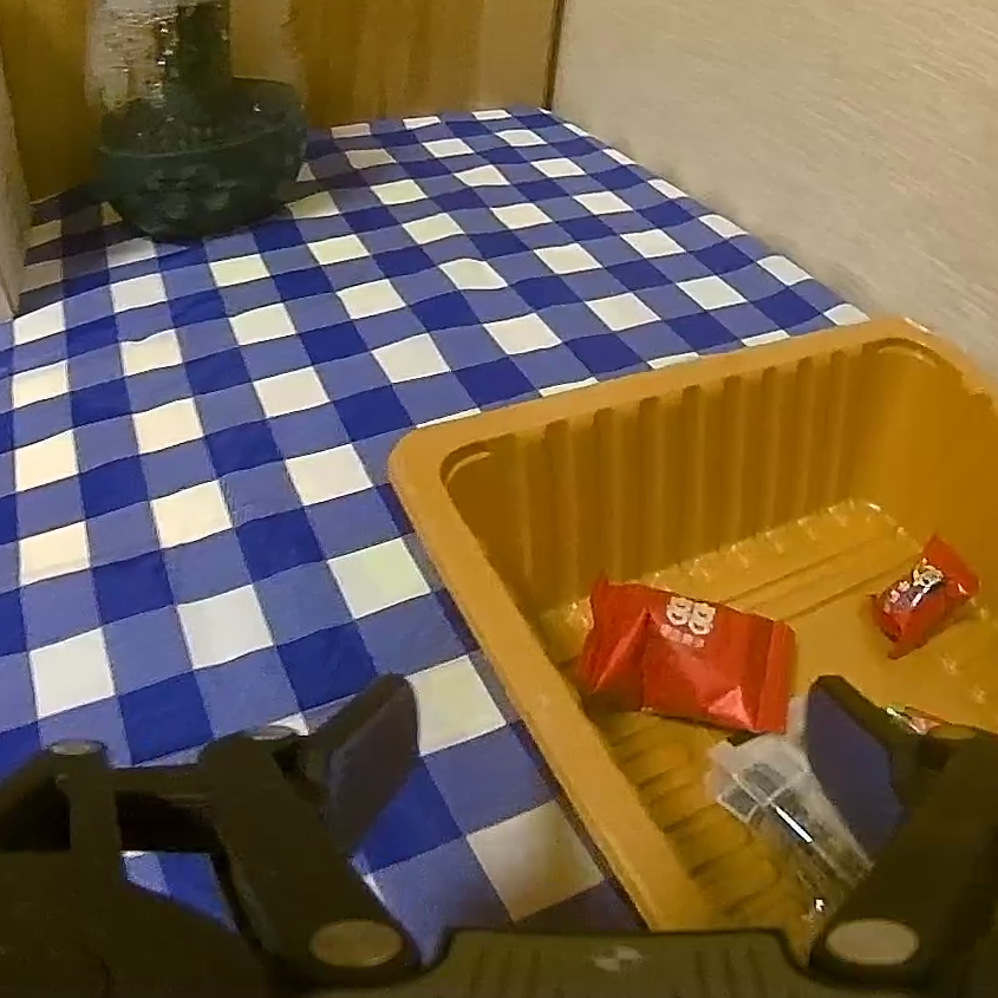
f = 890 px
On the screen, to get to the orange tray at (778,478), which vertical direction does the red packet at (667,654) need to take? Answer: up
Is the red packet too wide for a 5 cm grip? Answer: no
